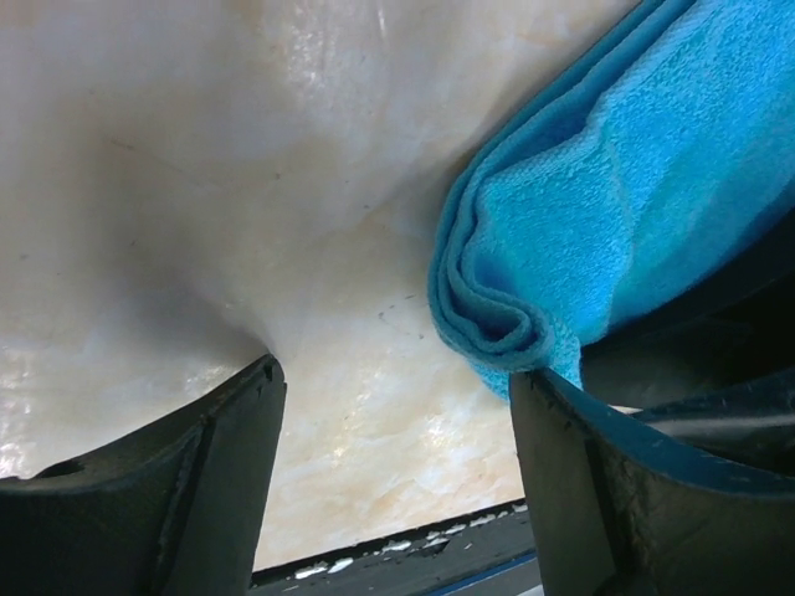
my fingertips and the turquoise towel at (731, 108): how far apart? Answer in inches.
4.9 in

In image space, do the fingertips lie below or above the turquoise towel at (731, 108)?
below

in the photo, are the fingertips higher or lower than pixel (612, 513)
higher

